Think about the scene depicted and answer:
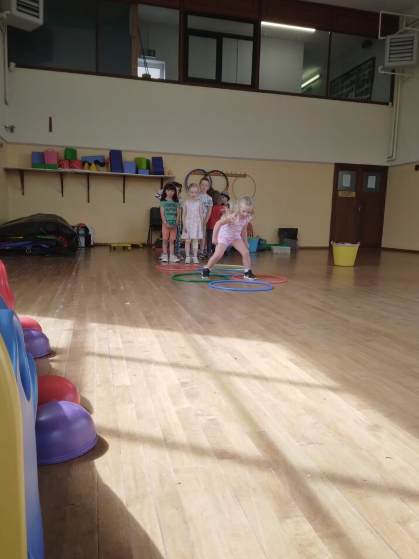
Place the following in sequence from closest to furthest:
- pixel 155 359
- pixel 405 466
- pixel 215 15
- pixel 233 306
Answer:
pixel 405 466, pixel 155 359, pixel 233 306, pixel 215 15

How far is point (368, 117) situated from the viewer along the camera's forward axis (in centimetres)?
1063

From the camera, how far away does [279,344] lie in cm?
255

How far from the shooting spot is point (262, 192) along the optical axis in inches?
403

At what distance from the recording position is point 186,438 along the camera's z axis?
57.1 inches

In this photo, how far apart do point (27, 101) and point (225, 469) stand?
361 inches

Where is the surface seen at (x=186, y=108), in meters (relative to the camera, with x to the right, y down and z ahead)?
(-0.49, -3.74, 9.47)

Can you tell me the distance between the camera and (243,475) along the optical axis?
1.25m

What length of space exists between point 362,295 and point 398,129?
804cm

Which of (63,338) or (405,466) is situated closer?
(405,466)

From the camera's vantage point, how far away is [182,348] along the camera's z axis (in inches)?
95.0

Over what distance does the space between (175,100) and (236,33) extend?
212cm

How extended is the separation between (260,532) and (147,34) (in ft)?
33.2

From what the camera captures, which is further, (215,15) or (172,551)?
(215,15)

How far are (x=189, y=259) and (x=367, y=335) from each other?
4254 millimetres

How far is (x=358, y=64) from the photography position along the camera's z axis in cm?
1068

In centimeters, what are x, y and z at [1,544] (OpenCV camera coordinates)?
(-36, 46, 74)

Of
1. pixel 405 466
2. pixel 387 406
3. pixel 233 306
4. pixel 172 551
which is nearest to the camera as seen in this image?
pixel 172 551

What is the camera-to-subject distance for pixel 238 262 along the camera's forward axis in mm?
7362

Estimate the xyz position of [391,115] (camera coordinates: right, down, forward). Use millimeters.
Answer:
(4511, -4060, 10759)

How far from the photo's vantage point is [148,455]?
135 cm

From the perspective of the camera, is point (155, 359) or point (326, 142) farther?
point (326, 142)

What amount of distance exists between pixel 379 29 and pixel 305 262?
20.1 feet
